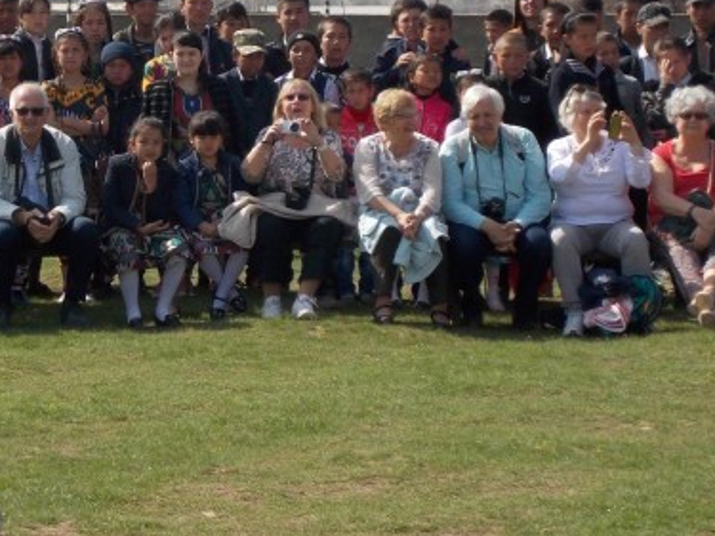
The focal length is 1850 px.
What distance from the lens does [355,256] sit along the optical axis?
11383mm

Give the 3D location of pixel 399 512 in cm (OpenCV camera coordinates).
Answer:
(15, 90, 691)

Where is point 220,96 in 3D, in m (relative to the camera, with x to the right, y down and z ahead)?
(-0.85, -1.06, 11.37)

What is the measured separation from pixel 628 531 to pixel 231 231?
4.58m

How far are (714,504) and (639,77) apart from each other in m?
5.50

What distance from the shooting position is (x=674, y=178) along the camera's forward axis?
10845mm

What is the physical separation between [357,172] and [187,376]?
83.9 inches

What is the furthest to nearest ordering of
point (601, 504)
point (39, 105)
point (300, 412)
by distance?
point (39, 105) → point (300, 412) → point (601, 504)

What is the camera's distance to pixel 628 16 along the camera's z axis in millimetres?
13184

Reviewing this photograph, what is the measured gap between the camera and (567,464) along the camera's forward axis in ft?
24.8

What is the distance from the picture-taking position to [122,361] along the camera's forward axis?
9.52 meters

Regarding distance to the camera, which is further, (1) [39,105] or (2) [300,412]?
(1) [39,105]

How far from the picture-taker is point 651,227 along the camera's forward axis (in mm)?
10963

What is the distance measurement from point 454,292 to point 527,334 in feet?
1.62

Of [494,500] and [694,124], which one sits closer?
[494,500]

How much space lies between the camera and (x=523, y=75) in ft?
37.6

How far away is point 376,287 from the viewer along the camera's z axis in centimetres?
1107

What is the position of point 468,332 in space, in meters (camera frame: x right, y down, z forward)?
(0.61, 0.36, 10.44)

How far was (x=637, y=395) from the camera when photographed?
8.79 meters

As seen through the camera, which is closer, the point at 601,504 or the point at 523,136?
the point at 601,504

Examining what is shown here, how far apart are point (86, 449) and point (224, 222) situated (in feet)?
10.6

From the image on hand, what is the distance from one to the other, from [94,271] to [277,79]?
5.87 ft

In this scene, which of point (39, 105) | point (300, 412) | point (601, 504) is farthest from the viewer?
point (39, 105)
